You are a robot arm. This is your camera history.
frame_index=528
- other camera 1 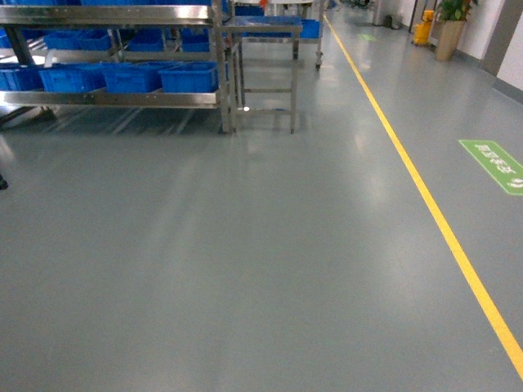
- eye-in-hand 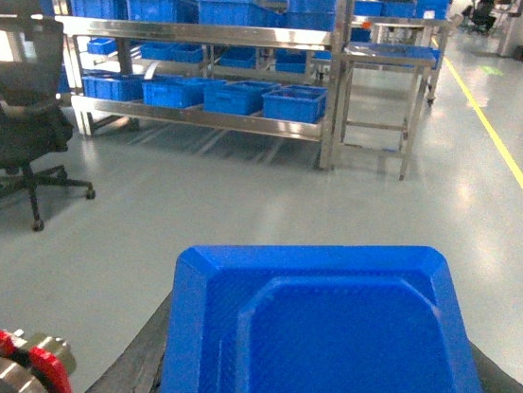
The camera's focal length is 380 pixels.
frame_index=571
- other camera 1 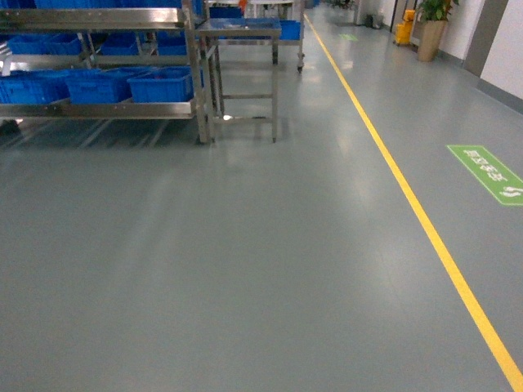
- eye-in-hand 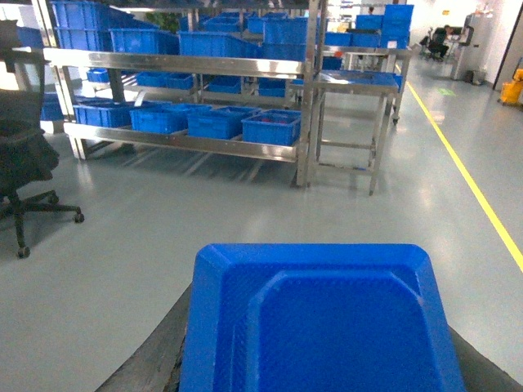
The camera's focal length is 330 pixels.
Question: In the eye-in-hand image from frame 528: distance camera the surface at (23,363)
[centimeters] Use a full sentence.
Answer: The distance between the lens and the surface at (23,363) is 42.5cm.

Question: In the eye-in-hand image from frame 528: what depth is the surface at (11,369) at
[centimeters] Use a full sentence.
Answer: The camera's distance to the surface at (11,369) comes out to 40.4cm.

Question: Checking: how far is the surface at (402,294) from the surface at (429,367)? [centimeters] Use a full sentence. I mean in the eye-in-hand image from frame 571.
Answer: The vector from the surface at (402,294) to the surface at (429,367) has a length of 1.4cm.

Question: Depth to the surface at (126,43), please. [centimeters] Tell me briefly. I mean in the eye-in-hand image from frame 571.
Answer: The surface at (126,43) is at a depth of 219.9cm.

